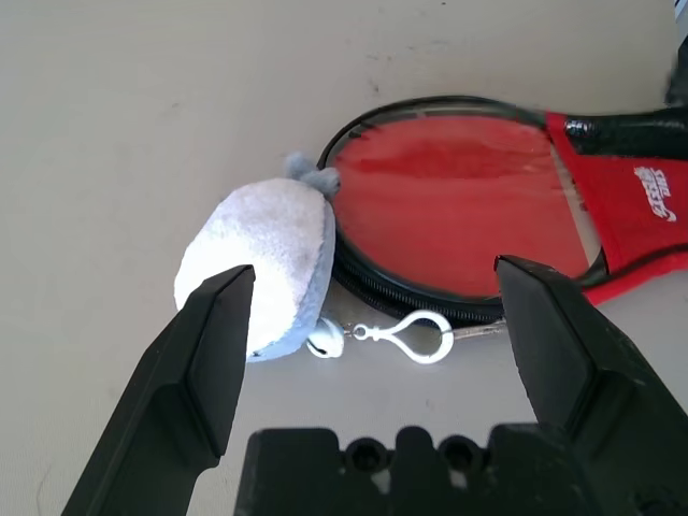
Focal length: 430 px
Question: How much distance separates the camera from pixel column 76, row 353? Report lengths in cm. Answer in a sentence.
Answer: The range from the camera to pixel column 76, row 353 is 21 cm.

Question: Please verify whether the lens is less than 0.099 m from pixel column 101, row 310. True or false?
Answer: False

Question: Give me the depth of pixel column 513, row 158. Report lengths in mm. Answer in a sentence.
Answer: Pixel column 513, row 158 appears at a camera distance of 278 mm.

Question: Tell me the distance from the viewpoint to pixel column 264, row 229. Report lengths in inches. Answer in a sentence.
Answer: Along the camera's viewing axis, pixel column 264, row 229 is 7 in out.

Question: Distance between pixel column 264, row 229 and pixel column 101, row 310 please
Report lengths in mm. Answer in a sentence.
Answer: Going straight from pixel column 264, row 229 to pixel column 101, row 310 covers 114 mm.

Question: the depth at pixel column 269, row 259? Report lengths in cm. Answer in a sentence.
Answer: From the lens, pixel column 269, row 259 is about 17 cm away.

